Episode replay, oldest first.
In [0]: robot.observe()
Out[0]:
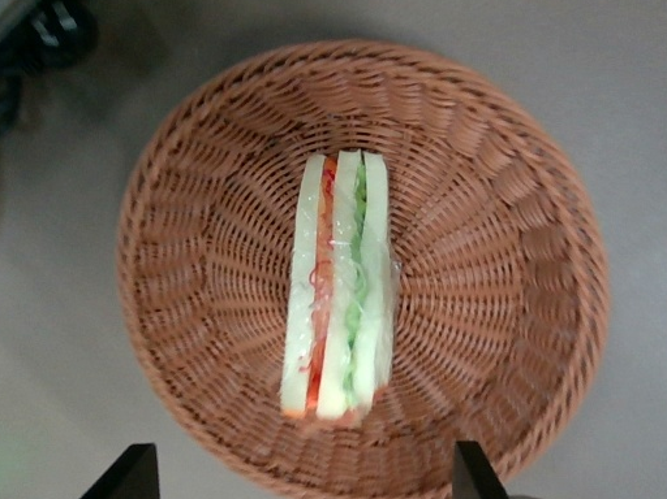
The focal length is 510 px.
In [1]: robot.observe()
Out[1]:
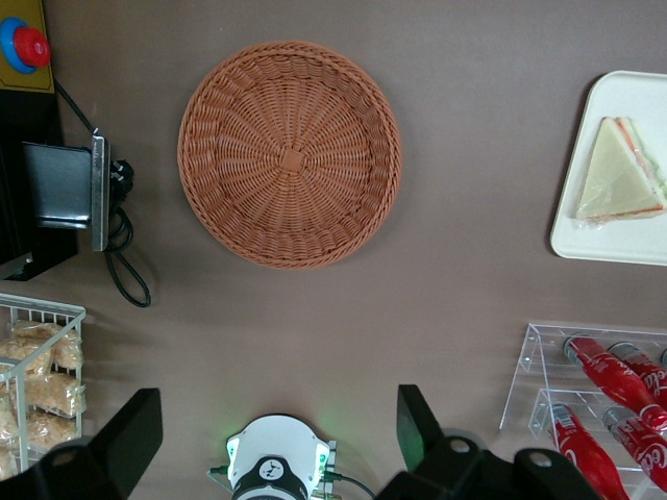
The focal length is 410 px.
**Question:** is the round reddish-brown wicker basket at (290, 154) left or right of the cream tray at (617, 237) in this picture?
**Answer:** Left.

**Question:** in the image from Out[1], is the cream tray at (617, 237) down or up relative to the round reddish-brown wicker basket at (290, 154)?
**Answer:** Down.

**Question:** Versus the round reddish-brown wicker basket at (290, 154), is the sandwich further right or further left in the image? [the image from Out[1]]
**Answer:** Right.

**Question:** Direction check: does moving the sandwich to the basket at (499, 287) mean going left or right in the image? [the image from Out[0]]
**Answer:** Right.

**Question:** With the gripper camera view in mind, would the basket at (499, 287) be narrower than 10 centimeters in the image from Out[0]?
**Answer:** No.

